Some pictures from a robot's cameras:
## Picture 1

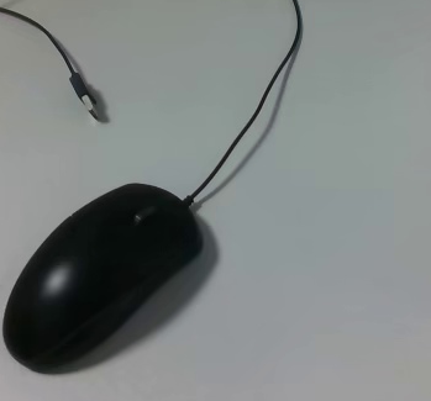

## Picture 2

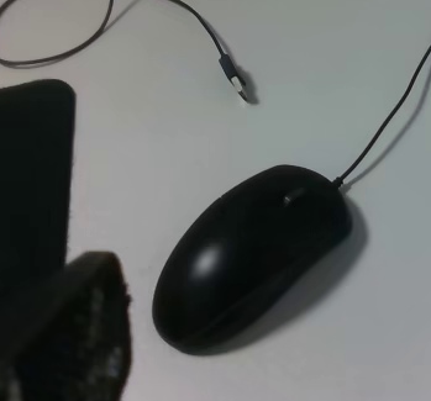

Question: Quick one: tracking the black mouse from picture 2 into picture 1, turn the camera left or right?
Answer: Left.

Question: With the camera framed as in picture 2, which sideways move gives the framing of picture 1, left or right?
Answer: Right.

